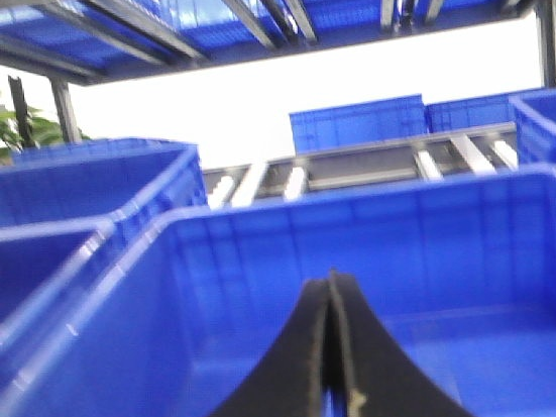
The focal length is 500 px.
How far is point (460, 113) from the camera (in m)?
1.891
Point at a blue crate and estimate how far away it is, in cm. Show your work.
Location: (391, 118)
Edge pixels: (293, 133), (423, 114)
Apparent size = √((423 − 293)² + (133 − 114)²) = 131 px
Actual size ≈ 41.6 cm
Distance from the camera = focal length × actual size / apparent size = 500 × 41.6 / 131 = 158.8 cm
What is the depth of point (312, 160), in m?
1.222
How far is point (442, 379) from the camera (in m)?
0.484
